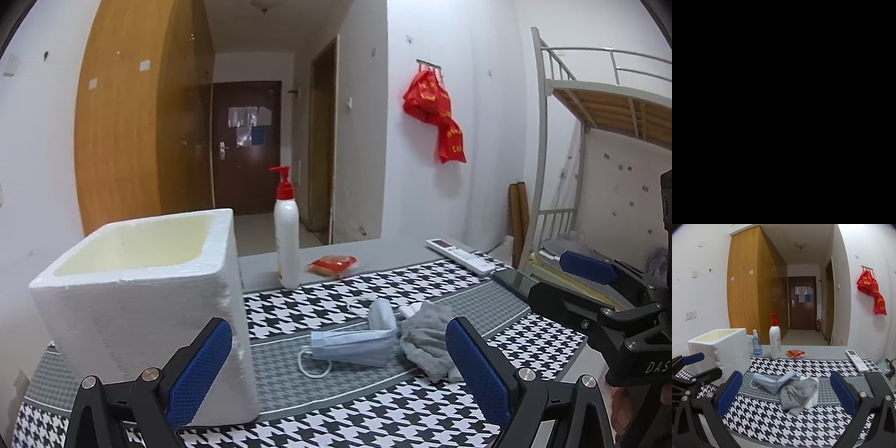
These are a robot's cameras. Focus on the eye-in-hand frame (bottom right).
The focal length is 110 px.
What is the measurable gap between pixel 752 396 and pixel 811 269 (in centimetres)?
415.5

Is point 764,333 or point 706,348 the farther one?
point 764,333

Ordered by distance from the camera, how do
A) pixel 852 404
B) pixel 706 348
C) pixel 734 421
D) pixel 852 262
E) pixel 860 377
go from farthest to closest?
pixel 852 262, pixel 860 377, pixel 706 348, pixel 734 421, pixel 852 404

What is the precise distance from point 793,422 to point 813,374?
19.8 cm

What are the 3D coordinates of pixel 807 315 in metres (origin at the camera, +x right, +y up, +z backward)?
(0.851, 0.745, -3.809)

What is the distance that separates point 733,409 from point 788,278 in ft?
13.411

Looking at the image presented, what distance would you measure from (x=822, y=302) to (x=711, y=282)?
3.082m

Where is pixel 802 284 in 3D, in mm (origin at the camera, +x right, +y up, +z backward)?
(676, 1874, -3510)

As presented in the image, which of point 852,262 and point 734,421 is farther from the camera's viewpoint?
point 852,262

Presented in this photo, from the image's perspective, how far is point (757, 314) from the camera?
1513 millimetres

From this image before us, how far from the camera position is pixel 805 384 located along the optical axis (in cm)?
26.3

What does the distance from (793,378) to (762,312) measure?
145.3 cm

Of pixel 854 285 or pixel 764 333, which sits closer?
pixel 854 285

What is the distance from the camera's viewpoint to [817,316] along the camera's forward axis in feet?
12.254

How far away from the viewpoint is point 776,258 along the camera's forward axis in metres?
2.091

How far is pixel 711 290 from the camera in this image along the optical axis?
45.30 inches

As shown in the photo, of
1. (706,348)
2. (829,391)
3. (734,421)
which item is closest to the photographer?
(734,421)

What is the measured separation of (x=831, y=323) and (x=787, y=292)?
1.999m

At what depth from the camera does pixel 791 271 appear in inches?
135.81

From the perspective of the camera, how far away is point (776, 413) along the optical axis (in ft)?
0.672

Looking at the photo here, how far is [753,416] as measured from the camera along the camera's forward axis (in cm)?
19.4

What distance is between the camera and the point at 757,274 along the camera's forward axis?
4.389ft

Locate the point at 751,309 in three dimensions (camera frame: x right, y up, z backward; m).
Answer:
(-0.483, 0.404, -1.503)
